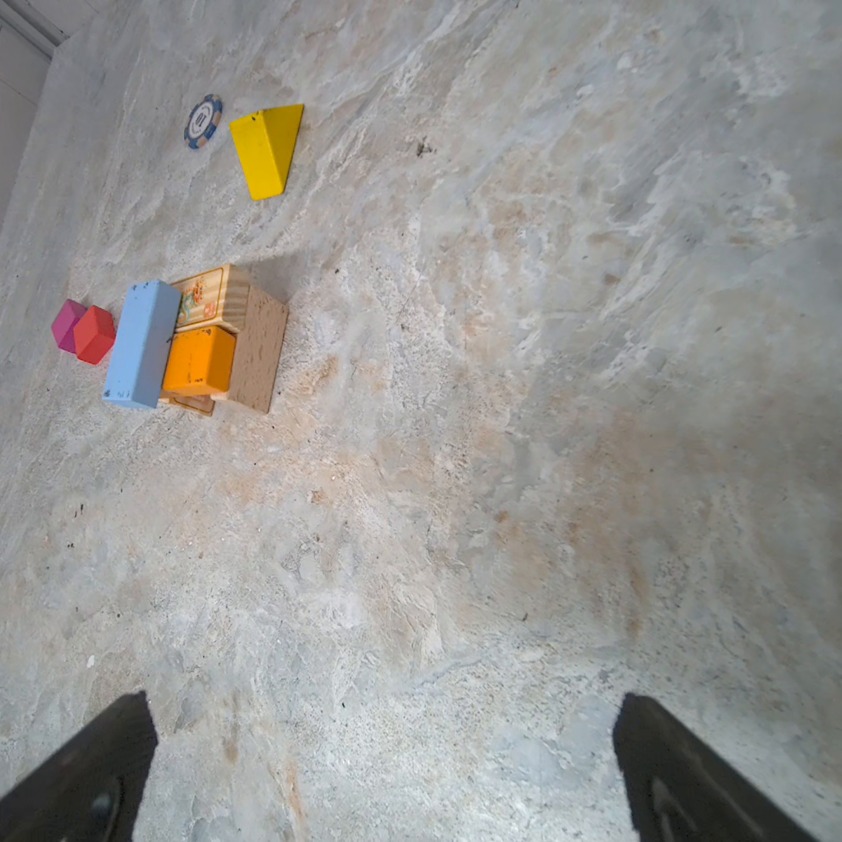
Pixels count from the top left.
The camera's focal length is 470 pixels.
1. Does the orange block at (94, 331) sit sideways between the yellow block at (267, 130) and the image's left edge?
yes
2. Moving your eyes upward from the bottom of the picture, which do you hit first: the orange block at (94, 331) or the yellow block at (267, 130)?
the orange block
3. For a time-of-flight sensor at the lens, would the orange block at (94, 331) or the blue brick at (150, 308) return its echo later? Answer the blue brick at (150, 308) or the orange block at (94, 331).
the orange block
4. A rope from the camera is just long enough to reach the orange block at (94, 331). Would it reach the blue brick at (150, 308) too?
yes
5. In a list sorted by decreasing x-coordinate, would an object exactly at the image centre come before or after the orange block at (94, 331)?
before
